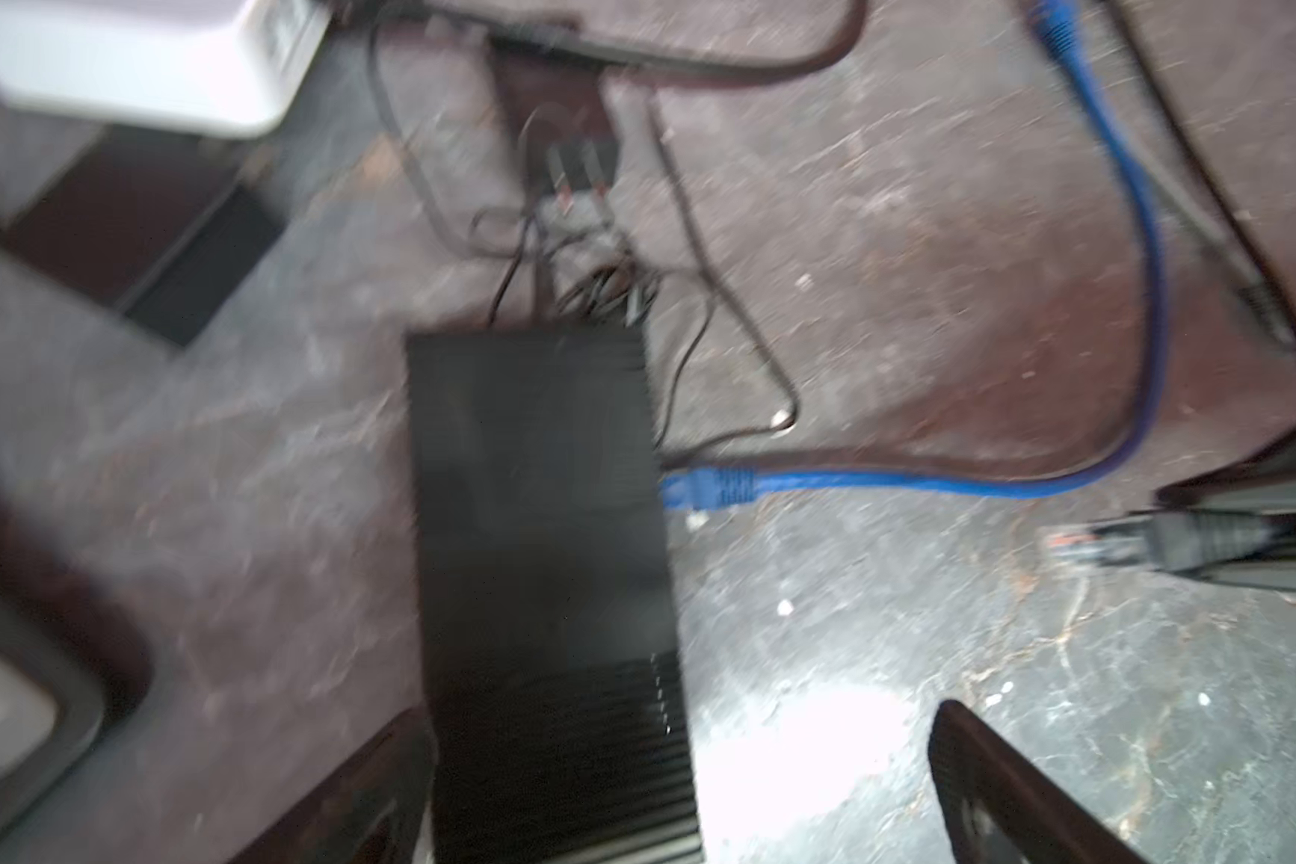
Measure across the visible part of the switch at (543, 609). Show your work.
Actual span ≈ 6.6 cm
Edges: (419, 618), (675, 601)
Apparent span = √((675 − 419)² + (618 − 601)²) = 257 px
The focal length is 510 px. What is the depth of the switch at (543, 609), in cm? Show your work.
Distance = focal length × actual span / apparent span = 510 × 6.6 / 257 = 13.1 cm
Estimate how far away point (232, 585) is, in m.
0.144
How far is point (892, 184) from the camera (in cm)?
23.4
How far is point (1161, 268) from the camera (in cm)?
26.5
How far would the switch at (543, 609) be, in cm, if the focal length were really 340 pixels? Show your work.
Distance = focal length × actual span / apparent span = 340 × 6.6 / 257 = 8.7 cm
